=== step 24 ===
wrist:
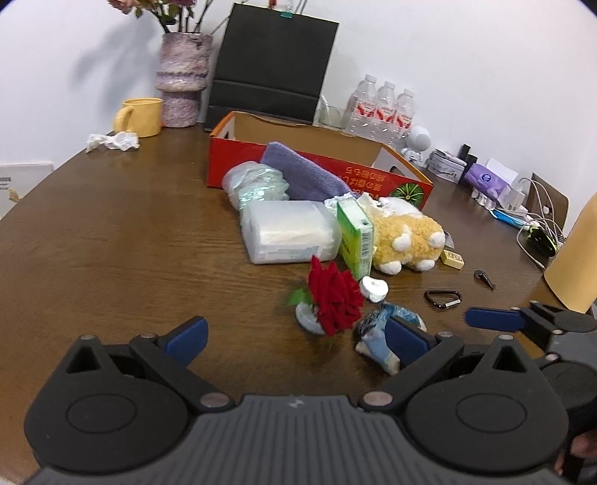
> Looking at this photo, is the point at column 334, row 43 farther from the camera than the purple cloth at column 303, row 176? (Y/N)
Y
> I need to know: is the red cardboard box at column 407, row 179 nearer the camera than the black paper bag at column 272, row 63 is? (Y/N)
Y
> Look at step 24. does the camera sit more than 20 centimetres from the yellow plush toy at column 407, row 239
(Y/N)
Y
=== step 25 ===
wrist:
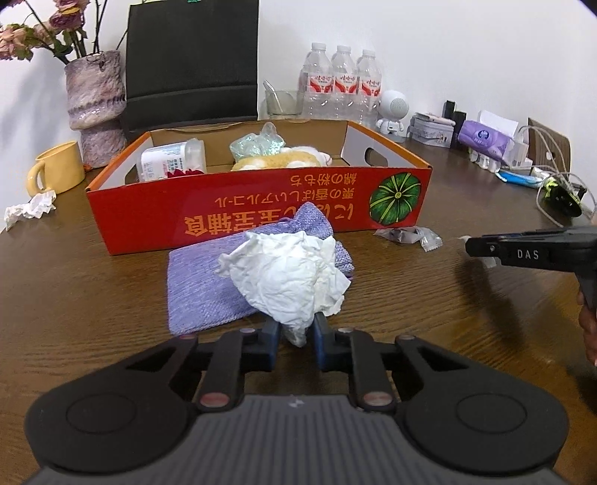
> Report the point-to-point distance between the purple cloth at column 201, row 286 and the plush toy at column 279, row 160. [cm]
approx. 15.8 centimetres
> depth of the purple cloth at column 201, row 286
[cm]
approx. 18.8 centimetres
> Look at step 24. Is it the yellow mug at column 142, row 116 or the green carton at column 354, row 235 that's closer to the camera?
the green carton
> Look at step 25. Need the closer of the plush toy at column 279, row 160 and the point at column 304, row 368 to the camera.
the point at column 304, row 368
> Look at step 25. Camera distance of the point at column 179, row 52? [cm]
approx. 37.8 centimetres
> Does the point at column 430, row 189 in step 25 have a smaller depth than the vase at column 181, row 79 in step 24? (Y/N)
Y
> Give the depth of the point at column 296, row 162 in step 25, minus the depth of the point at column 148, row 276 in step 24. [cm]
5.8 centimetres
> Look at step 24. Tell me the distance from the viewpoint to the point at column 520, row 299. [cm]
approx. 32.2 centimetres
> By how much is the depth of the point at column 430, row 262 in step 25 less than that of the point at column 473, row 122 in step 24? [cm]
52.3 centimetres
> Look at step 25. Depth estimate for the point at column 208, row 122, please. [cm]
approx. 47.1 centimetres
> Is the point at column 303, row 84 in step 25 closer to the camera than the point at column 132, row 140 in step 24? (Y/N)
N
